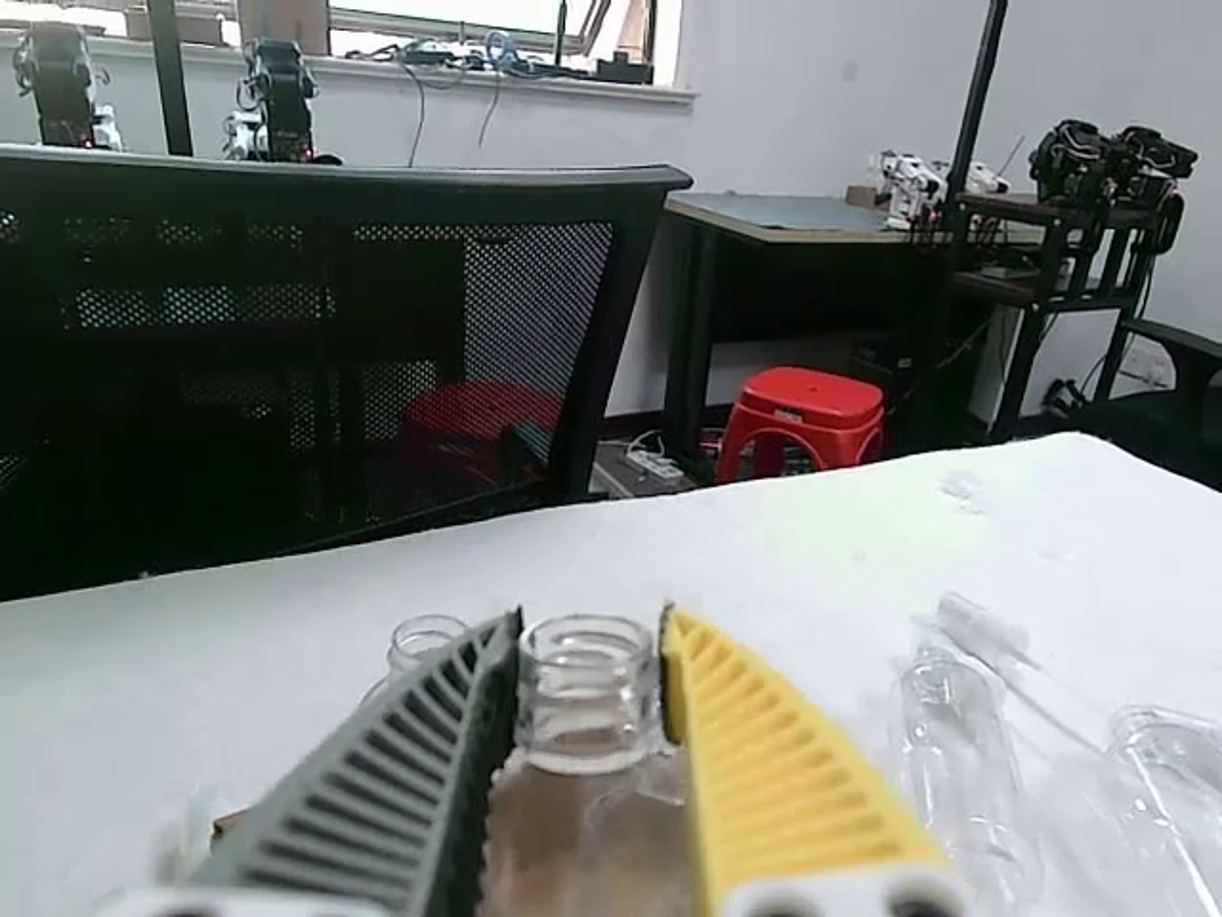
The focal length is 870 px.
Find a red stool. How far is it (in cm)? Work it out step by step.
Position in the image: (825, 411)
Opposite edges: (727, 428), (882, 407)
Apparent size = √((882 - 727)² + (428 - 407)²) = 156 px
Actual size ≈ 30.8 cm
Distance from the camera = focal length · actual size / apparent size = 870 · 30.8 / 156 = 171.8 cm
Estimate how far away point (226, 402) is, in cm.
48.8
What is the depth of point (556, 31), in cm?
210.6
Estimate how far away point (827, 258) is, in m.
2.308
